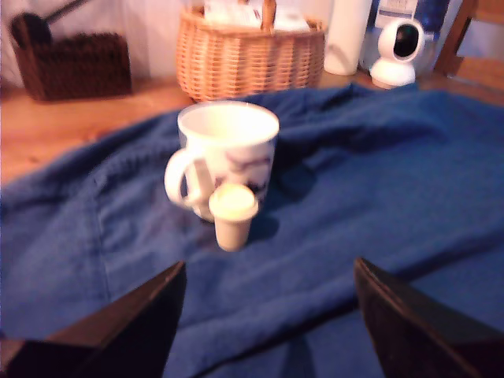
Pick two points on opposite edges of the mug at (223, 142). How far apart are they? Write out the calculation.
Actual size ≈ 11.1 cm
Edge pixels: (208, 219), (232, 101)
Apparent size = √((232 − 208)² + (219 − 101)²) = 120 px
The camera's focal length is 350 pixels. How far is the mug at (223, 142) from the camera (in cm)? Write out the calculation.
Depth = focal length × actual size ÷ apparent size = 350 × 11.1 ÷ 120 = 32.4 cm
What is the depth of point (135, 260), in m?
0.256
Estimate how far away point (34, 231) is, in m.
0.272
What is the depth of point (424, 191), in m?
0.360
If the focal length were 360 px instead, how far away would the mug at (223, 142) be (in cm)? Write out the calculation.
Depth = focal length × actual size ÷ apparent size = 360 × 11.1 ÷ 120 = 33.3 cm
